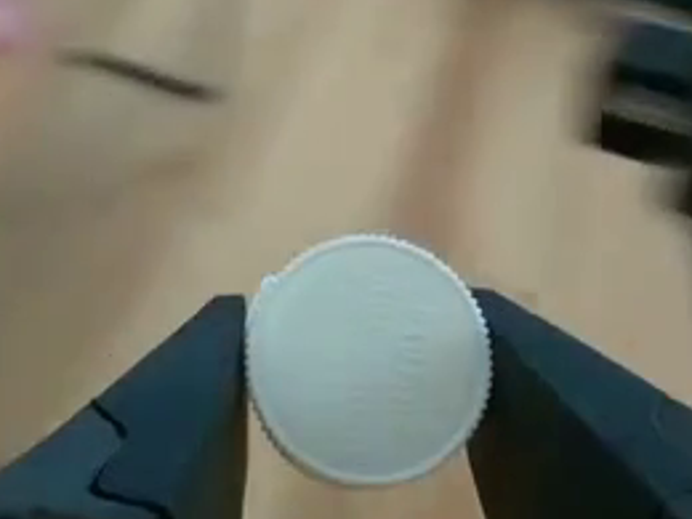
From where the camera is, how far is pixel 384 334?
0.093 m

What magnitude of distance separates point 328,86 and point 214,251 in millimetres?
143

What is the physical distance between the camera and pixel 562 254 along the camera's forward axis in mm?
465

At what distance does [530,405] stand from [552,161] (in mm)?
442

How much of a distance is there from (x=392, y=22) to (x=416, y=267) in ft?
1.607

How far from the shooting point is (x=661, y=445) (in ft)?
0.228

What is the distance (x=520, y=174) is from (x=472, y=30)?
12.7 centimetres

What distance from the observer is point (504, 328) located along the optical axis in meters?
0.095

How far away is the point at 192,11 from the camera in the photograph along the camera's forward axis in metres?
0.528

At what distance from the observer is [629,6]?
0.622 metres

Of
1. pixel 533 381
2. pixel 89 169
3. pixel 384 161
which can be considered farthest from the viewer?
pixel 384 161

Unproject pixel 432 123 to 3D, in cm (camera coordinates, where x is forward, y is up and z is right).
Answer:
(50.6, 8.0, 5.0)

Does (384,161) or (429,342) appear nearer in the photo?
(429,342)

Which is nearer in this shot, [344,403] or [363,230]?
[344,403]

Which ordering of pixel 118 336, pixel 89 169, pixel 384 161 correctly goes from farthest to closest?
pixel 384 161, pixel 89 169, pixel 118 336

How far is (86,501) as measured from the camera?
5.9cm

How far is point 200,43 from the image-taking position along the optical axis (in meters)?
0.511

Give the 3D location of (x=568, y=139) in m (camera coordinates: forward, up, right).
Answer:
(0.521, 0.072, 0.131)

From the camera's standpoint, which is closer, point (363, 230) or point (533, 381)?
point (533, 381)

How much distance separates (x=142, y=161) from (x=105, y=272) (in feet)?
0.244

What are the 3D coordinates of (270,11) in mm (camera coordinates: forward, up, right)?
(542, 159, -49)

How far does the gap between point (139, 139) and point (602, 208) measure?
257mm

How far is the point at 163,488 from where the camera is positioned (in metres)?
0.062
